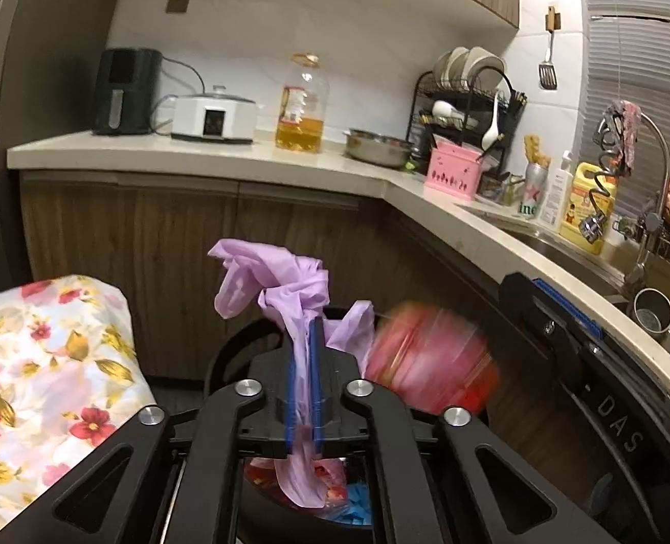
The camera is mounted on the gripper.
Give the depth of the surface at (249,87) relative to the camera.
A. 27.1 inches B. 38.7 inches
B
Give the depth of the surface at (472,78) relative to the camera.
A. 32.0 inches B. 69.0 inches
A
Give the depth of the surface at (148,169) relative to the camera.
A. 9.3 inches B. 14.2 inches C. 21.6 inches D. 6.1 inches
C
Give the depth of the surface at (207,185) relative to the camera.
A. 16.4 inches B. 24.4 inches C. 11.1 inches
B
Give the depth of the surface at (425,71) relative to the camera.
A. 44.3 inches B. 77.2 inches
A
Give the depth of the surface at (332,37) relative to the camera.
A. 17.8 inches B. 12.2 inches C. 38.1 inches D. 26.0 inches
C
